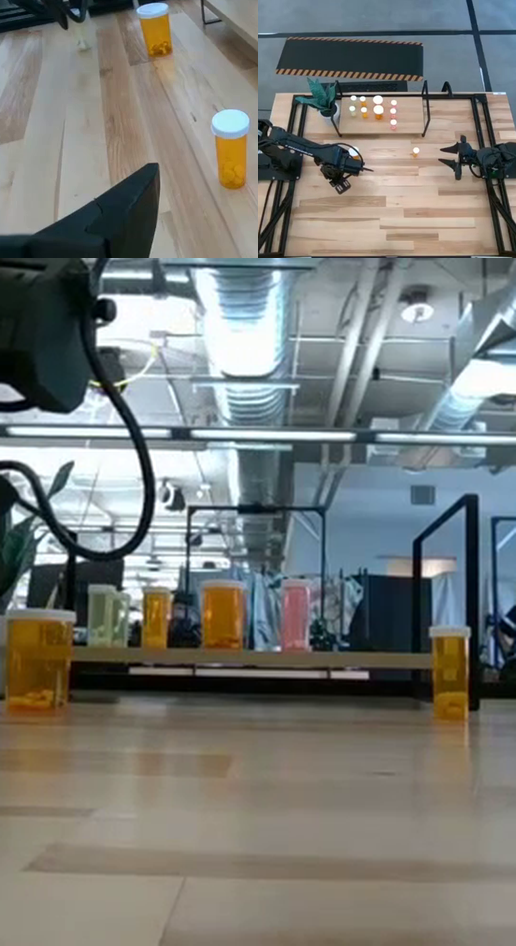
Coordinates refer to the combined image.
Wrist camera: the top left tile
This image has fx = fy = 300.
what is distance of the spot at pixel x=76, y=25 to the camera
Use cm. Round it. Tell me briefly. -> Looking through the camera, the spot at pixel x=76, y=25 is about 63 cm away.
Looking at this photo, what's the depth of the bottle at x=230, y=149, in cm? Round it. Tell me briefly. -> The estimated depth of the bottle at x=230, y=149 from the camera is 21 cm.
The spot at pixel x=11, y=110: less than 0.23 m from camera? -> no
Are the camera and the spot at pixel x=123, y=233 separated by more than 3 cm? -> yes
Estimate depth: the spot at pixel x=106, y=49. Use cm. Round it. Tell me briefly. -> Measured from the camera, the spot at pixel x=106, y=49 is 51 cm away.
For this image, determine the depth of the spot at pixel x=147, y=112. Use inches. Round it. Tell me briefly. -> The spot at pixel x=147, y=112 is at a depth of 14 in.
